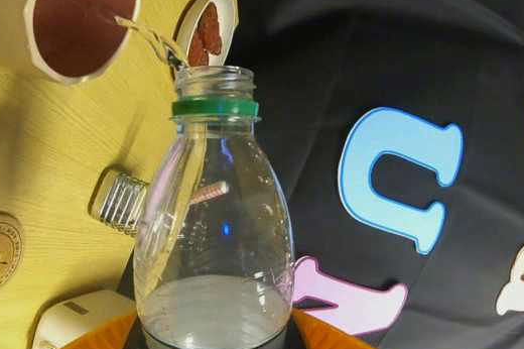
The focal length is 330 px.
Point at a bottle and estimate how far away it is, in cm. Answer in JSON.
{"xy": [216, 249], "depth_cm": 10.1}
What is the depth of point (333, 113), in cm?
69.3
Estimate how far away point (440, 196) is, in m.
0.634
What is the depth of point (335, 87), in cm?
70.5
